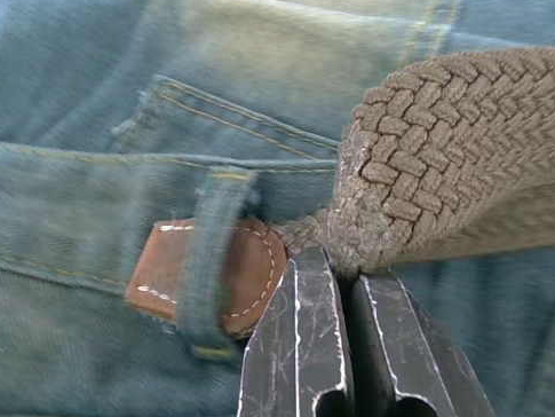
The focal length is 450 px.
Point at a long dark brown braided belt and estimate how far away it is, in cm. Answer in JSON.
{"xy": [476, 154], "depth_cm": 9.8}
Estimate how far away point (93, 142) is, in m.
0.158
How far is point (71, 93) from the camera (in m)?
0.168
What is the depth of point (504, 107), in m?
0.100
